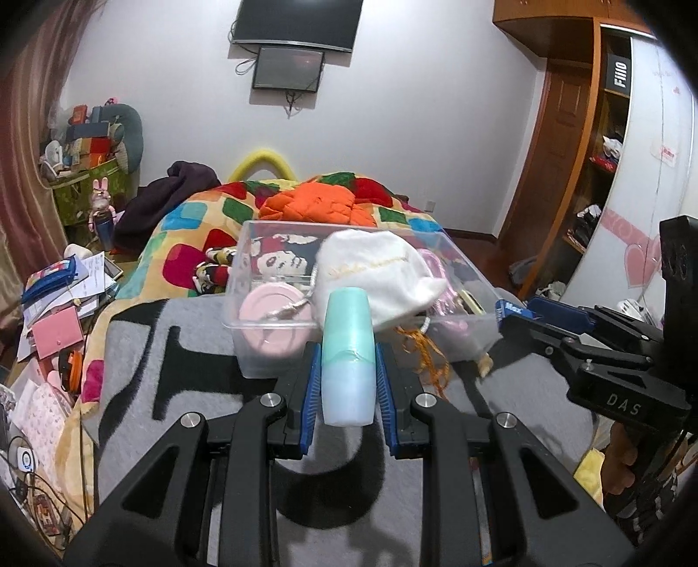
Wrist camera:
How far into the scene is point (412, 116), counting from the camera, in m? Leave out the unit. 1.584
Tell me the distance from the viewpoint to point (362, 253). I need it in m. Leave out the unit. 0.200
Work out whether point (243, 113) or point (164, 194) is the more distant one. point (243, 113)
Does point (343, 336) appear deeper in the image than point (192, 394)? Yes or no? No.
